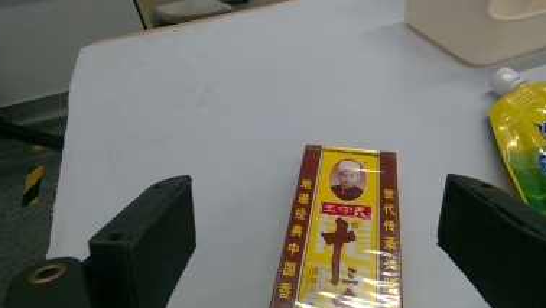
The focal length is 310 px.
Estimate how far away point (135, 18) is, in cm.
122.3
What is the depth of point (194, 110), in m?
0.28
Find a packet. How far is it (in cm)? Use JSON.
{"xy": [539, 114], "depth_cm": 23.3}
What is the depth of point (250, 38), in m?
0.37
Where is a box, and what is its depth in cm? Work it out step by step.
Position in the image: (337, 291)
Endpoints: (283, 245), (399, 245)
Apparent span = 399 - 283 = 116 px
True span ≈ 5.8 cm
Distance from the camera = focal length × true span / apparent span = 310 × 5.8 / 116 = 15.5 cm
